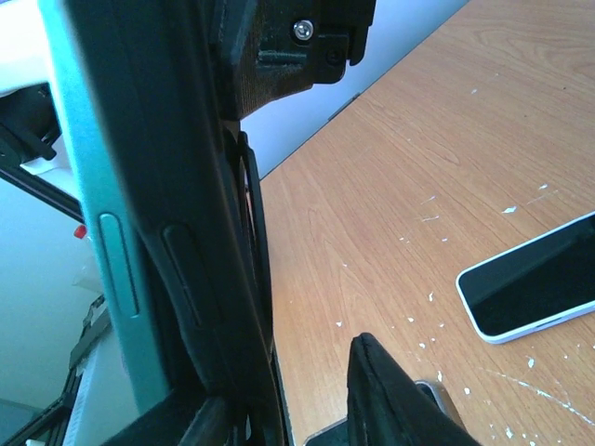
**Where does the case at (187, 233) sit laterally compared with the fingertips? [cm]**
Left by 1.7 cm

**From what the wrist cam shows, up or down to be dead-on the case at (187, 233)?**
Up

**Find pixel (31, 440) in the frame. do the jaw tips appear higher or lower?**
Higher

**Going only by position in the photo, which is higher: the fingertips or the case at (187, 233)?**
The case at (187, 233)

